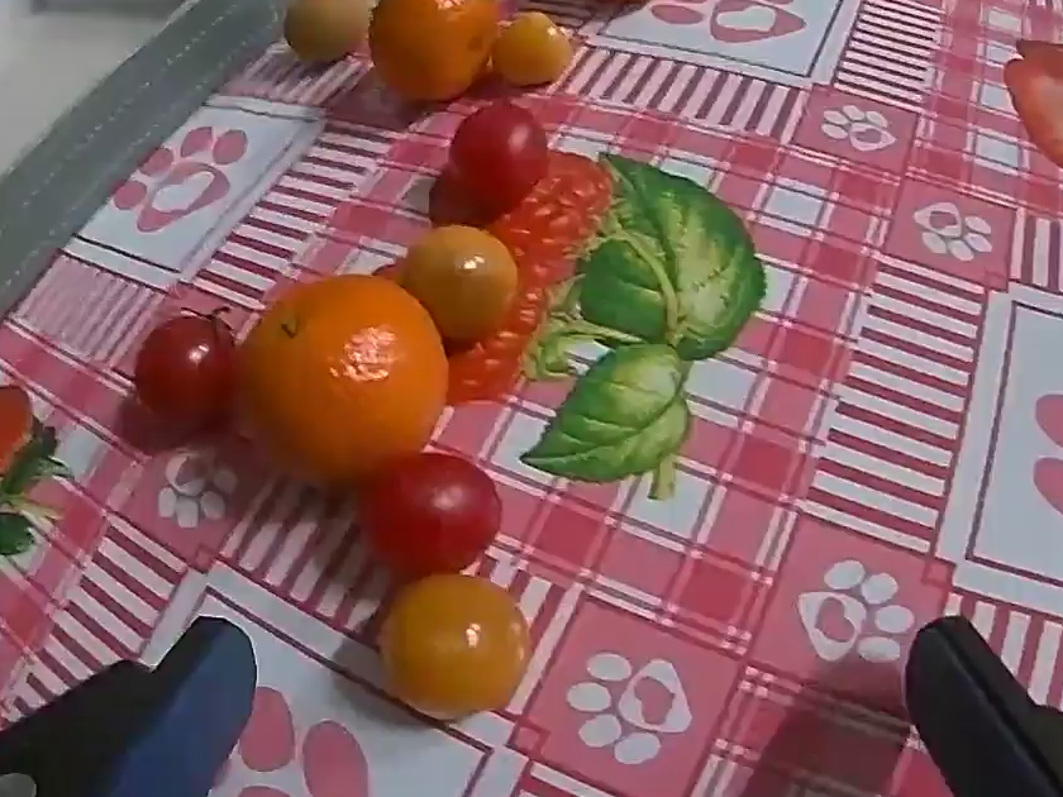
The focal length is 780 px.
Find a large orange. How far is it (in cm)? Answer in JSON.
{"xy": [346, 364], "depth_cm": 12.4}
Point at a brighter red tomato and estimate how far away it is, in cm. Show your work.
Position in the image: (430, 512)
Endpoints: (367, 541), (494, 488)
Apparent size = sqrt((494 - 367)^2 + (541 - 488)^2) = 138 px
True size: about 2.3 cm
Depth = focal length * true size / apparent size = 780 * 2.3 / 138 = 13.0 cm
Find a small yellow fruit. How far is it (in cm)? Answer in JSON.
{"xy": [332, 15], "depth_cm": 20.9}
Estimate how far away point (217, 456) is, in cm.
15.1
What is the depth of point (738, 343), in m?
0.152
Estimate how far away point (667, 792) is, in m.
0.110
